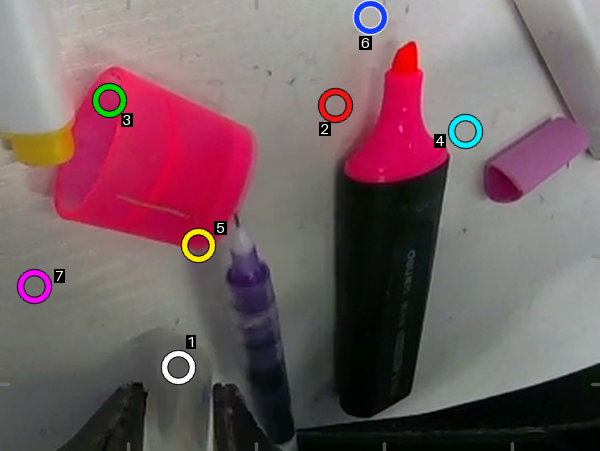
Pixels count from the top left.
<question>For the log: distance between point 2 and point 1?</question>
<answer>approx. 0.068 m</answer>
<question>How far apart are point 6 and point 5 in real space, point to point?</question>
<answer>approx. 0.063 m</answer>
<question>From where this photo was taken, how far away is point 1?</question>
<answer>approx. 0.150 m</answer>
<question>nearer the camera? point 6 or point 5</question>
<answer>point 5</answer>
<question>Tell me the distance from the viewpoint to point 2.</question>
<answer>approx. 0.152 m</answer>
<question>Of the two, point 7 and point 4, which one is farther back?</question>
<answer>point 4</answer>
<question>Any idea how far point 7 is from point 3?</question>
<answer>approx. 0.039 m</answer>
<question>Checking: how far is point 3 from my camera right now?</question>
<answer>approx. 0.108 m</answer>
